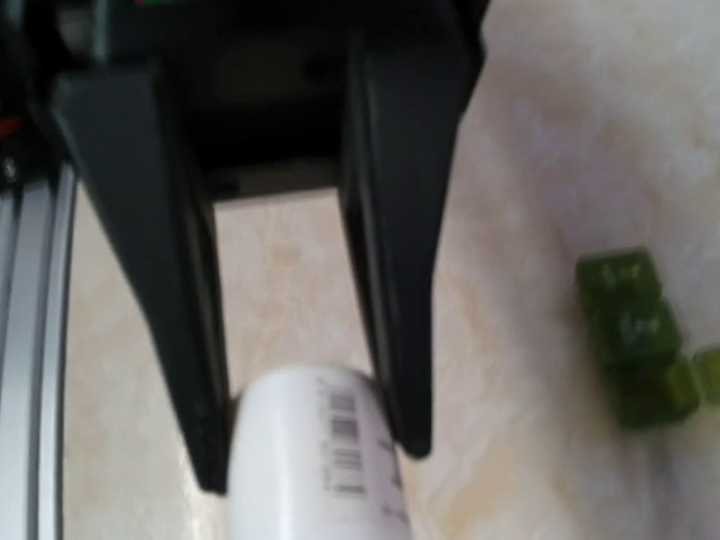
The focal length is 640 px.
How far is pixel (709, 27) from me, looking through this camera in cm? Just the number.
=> 42.3
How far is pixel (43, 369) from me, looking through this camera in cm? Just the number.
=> 36.0
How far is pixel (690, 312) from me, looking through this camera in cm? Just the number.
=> 31.8
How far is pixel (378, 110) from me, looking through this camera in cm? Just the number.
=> 11.1
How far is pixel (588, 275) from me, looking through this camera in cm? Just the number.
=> 31.1
